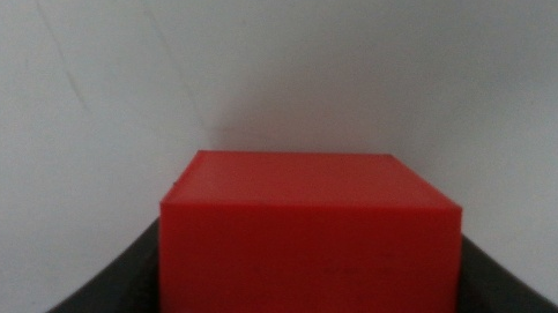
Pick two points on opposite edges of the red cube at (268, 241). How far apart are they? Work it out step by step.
Actual size ≈ 5.1 cm
Edge pixels: (160, 241), (460, 241)
Size in the image = 460 - 160 = 300 px
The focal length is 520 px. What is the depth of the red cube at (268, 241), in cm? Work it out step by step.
Distance from the camera = focal length × actual size / size in the image = 520 × 5.1 / 300 = 8.8 cm
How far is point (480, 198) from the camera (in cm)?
14.1
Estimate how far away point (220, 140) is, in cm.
13.5
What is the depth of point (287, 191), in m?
0.09
